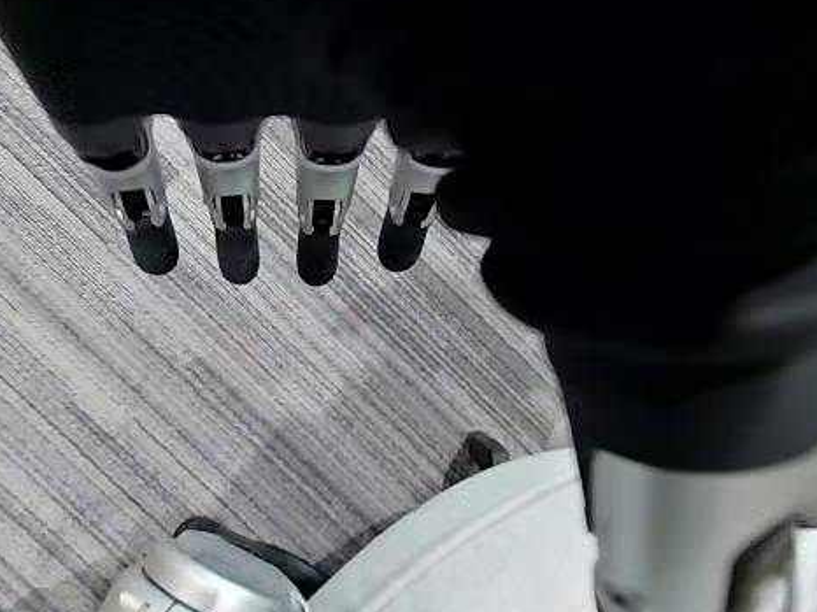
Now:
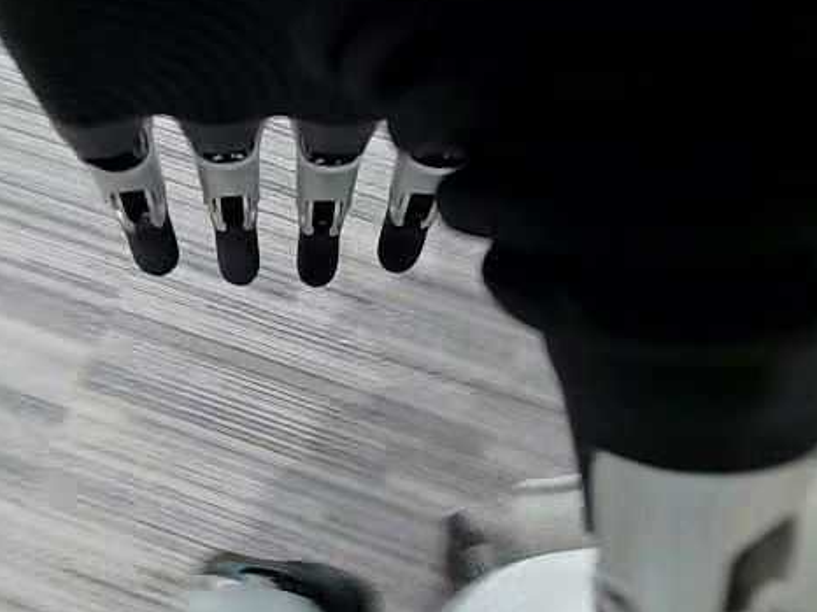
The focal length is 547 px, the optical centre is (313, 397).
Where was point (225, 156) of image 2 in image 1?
on the gripper
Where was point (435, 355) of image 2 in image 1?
hidden
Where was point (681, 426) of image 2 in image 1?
on the gripper
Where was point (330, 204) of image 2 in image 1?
on the gripper
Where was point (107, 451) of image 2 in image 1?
hidden
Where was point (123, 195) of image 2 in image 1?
on the gripper
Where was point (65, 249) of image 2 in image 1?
hidden
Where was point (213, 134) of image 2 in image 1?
on the gripper
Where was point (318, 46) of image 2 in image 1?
on the gripper
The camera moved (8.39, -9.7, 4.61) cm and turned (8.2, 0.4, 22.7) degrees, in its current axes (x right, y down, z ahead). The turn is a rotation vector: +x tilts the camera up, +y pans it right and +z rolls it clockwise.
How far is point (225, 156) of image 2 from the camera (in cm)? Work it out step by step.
Match in image 1: it moves with the camera, so can't triangulate
Depth by eye ≈ 14.6 cm
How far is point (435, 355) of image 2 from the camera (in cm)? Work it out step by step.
Match in image 1: hidden, so can't triangulate
Depth by eye ≈ 56.9 cm
